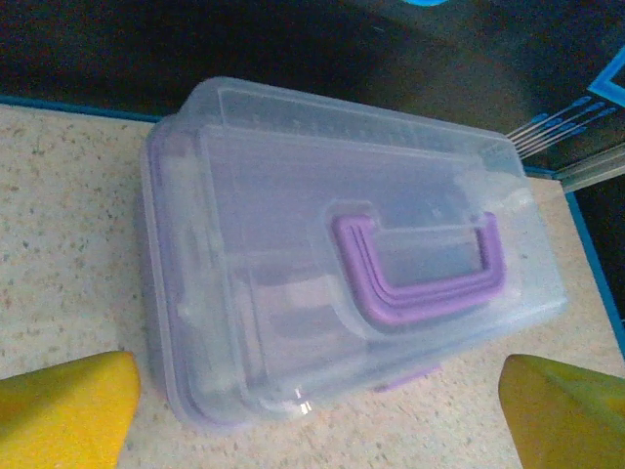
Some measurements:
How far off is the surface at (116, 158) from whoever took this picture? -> 248 millimeters
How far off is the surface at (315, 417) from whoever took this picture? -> 270 millimeters
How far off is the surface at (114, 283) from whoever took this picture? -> 225 millimeters
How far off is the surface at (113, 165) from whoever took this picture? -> 246 millimeters
